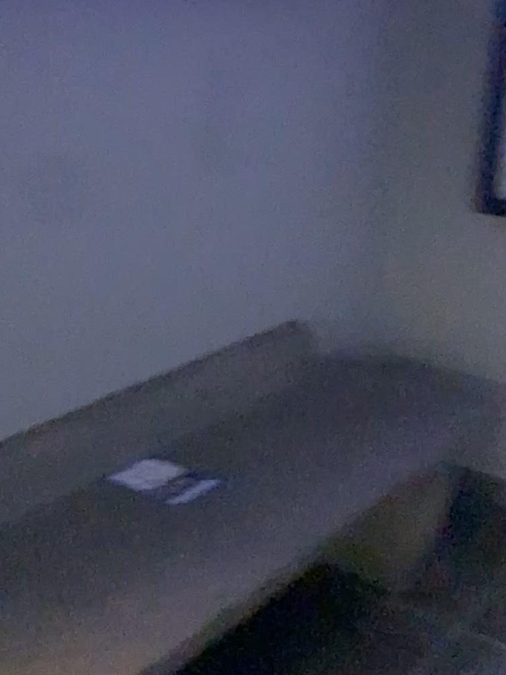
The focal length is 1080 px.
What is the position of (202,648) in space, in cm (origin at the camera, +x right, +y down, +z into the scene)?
(-11, 70, 244)

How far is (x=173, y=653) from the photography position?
175 cm

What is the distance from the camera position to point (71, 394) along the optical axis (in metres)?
2.30

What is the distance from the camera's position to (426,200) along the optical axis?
311 cm

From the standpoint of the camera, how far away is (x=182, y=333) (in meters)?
2.61

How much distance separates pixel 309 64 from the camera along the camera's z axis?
2811 mm

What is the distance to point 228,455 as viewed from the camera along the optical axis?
95.4 inches

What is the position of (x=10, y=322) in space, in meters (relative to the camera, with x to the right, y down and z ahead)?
(-0.47, -0.03, 2.10)

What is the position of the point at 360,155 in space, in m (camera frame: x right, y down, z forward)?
(0.31, -0.53, 3.10)

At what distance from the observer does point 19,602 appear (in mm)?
1833

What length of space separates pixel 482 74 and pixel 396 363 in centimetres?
88

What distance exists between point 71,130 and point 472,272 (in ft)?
4.59

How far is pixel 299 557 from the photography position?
6.89ft

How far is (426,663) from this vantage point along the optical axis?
2467 millimetres
